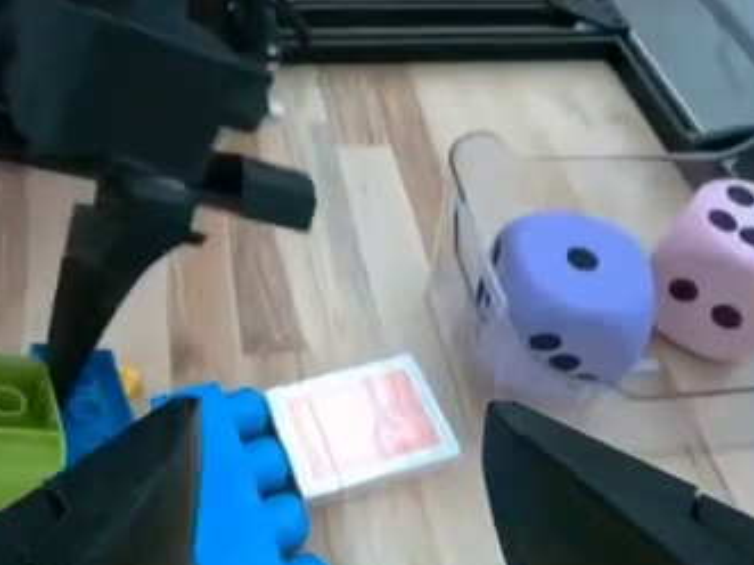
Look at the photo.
Moving the pink die at (736, 279) only sideways to close the gap with the purple die at (572, 297), does it go left or right?

Left

In the horizontal range covered by the pink die at (736, 279) and the pink-white card at (367, 424), is the pink-white card at (367, 424) at the left or right end?

Left

Which side of the pink-white card at (367, 424), left or right in the image, would need padding to protect it from a sideways knock against the purple die at (572, 297)?

Right

